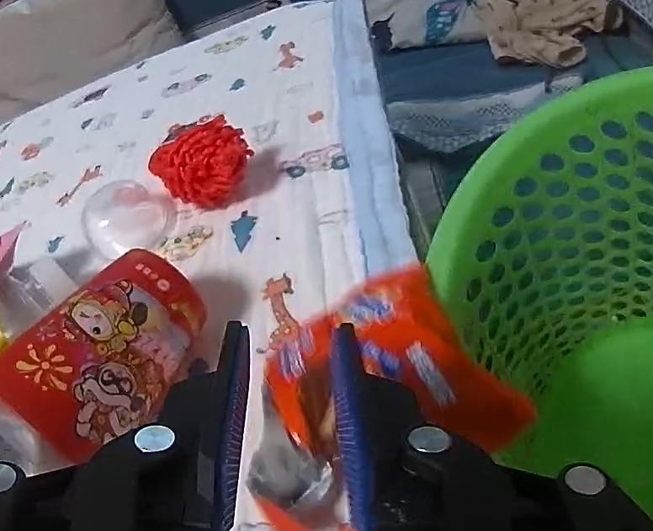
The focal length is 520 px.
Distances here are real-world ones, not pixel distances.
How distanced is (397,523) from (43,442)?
0.158 meters

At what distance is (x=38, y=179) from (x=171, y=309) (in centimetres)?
31.1

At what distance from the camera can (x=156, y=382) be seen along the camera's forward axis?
0.222 m

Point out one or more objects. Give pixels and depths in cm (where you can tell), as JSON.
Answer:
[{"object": "red cartoon canister", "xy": [92, 361], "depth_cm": 19.7}, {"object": "clear dome", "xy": [127, 211]}, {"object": "red knitted ball", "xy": [201, 166], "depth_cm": 30.1}]

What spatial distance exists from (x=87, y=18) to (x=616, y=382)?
1200mm

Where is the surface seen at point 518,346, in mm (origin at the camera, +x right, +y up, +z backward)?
(123, -54, -315)

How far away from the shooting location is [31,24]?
0.988 metres

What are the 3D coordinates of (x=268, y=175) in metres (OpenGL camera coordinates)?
(-0.039, 0.060, -0.342)

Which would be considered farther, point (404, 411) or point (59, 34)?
point (59, 34)

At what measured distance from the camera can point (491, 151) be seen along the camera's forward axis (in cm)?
25.8

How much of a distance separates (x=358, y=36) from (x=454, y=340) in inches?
13.55

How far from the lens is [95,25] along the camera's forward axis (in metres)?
1.013

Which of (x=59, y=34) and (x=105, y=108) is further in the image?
(x=59, y=34)

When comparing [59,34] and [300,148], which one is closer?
[300,148]

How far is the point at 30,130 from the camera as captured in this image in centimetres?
53.1

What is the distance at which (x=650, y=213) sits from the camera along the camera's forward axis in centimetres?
30.1

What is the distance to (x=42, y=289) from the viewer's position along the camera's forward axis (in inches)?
10.80

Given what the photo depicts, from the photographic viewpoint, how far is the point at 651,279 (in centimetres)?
34.5
